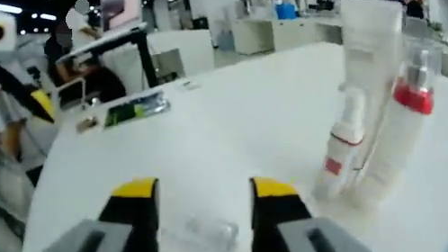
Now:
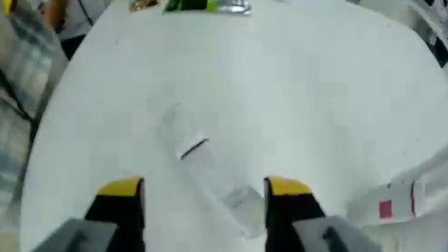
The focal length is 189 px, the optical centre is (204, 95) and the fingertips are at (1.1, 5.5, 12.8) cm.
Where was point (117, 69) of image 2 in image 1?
[79, 179]
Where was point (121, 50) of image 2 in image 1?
[78, 167]
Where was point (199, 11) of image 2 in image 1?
[131, 119]
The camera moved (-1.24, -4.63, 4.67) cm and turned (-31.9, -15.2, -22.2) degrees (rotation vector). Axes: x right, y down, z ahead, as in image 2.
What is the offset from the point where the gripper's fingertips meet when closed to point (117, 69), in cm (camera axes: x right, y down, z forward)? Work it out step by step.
In image 1: (79, 179)
Lens distortion: too large to triangulate
Depth by eye ≈ 22.2 cm
Right of the camera ≈ -11.2 cm
Down from the camera ≈ -3.3 cm
From the fingertips = (right, down, depth) - fingertips = (-11.2, -3.3, 22.2) - (1.1, 5.5, 12.8) = (-12.3, -8.8, 9.4) cm
Between the fingers? no
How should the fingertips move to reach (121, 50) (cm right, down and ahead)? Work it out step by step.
In image 1: (78, 167)
Lens distortion: too large to triangulate
Depth by eye ≈ 24.4 cm
Right of the camera ≈ -11.7 cm
Down from the camera ≈ -6.4 cm
From the fingertips = (right, down, depth) - fingertips = (-11.7, -6.4, 24.4) - (1.1, 5.5, 12.8) = (-12.8, -11.9, 11.6) cm
Between the fingers? no
